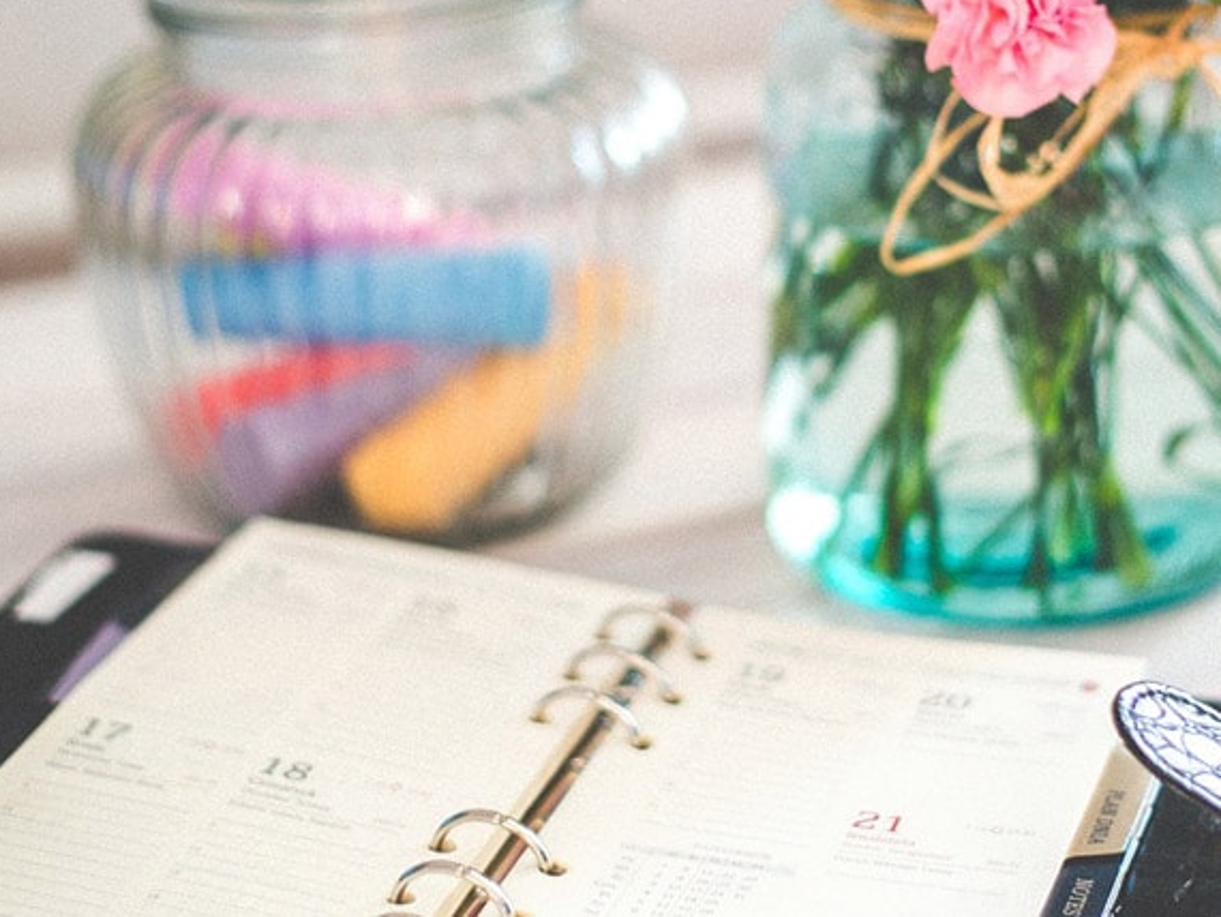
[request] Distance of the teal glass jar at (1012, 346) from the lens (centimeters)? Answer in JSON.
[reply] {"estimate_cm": 67}
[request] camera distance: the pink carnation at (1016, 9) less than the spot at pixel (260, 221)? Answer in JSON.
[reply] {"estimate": true}
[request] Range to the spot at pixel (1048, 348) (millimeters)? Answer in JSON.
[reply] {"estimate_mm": 663}
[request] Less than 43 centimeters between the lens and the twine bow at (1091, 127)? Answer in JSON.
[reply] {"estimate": false}
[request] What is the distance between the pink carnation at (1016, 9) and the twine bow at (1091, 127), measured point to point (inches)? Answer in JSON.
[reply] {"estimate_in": 2}
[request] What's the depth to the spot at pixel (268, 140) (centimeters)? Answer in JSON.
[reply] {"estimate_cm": 72}
